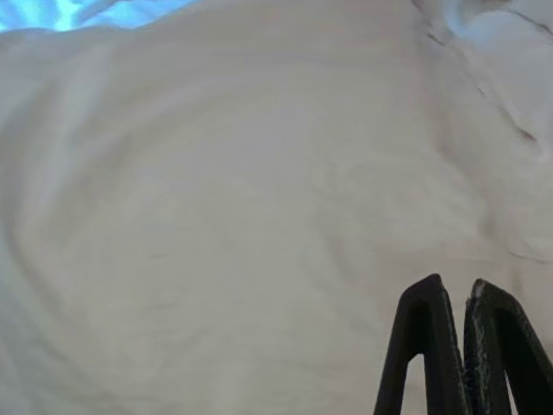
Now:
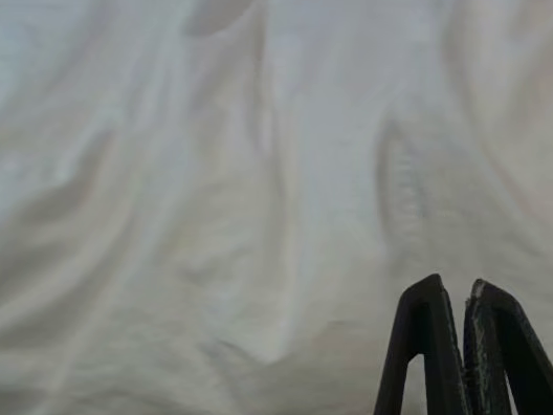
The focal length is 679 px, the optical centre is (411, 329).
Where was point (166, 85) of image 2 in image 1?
out of view
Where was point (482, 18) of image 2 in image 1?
[51, 124]
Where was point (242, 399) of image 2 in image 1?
out of view
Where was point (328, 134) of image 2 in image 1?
out of view
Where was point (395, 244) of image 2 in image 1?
out of view
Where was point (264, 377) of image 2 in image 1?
out of view
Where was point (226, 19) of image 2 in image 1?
out of view
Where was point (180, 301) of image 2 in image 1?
out of view
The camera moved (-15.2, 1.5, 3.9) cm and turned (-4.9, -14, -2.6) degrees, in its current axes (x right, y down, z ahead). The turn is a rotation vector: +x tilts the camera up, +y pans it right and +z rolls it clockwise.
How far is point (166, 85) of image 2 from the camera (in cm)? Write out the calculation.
Same point in image 1: out of view, so can't triangulate
Depth by eye ≈ 48.7 cm
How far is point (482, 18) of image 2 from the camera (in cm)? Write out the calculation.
Same point in image 1: (51, 124)
Lens distortion: small
With the camera's turn undone = (51, 124) rotated by (4.9, 14, 2.6) degrees = (245, 69)
Parallax in x = 245 - 482 = -237 px
Pixels from centre = 245 - 411 = -166 px
Depth = (focal length × move right - pixels from centre × move ahead) / parallax = (679 × (-15.2) - (-166) × 3.9) / (-237) = (-10320.8 - (-647.4)) / (-237) = -9673.4 / (-237) = 40.8 cm
